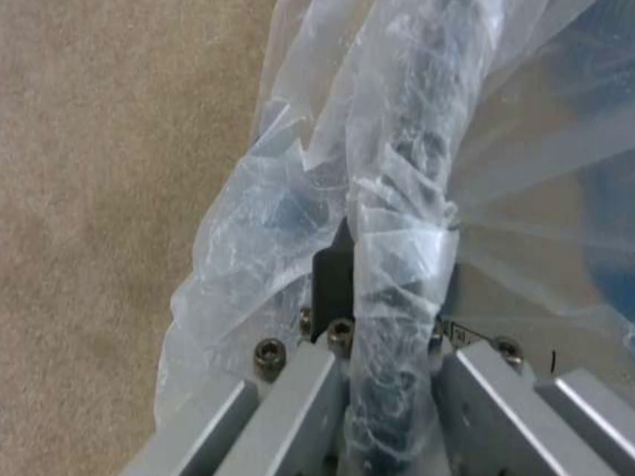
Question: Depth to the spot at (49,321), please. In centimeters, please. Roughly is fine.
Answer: 38 centimeters.

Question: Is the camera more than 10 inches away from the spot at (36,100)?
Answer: Yes.

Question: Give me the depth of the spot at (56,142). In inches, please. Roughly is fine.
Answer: 16 inches.

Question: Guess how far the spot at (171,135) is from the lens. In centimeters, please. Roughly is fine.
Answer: 43 centimeters.

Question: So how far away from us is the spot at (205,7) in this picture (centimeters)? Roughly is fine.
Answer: 47 centimeters.

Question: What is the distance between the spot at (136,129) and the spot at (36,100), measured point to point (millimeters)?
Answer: 121 millimeters.

